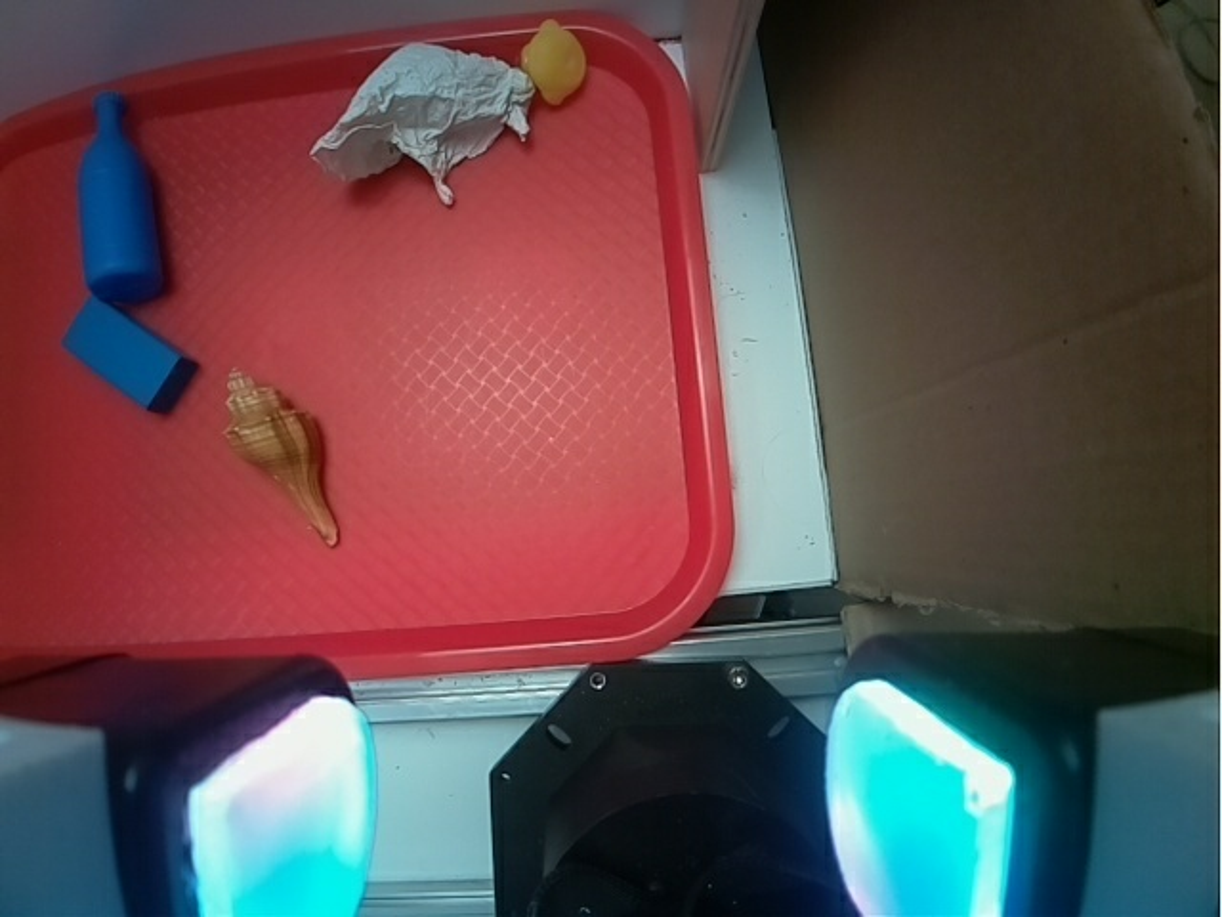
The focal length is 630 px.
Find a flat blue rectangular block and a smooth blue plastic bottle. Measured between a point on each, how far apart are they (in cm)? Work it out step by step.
Flat blue rectangular block: at (130, 356), depth: about 28.5 cm
Smooth blue plastic bottle: at (117, 203), depth: about 28.5 cm
Gap in the image plane: about 7.6 cm
Depth gap = 28.5 - 28.5 = 0.0 cm
Distance = sqrt(gap in the image plane^2 + depth gap^2) = sqrt(7.6^2 + 0.0^2) = 7.6 cm
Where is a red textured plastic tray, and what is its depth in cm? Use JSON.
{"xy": [537, 461], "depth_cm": 29.2}
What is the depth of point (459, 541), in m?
0.290
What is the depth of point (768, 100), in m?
0.306
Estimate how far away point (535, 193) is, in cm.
30.2
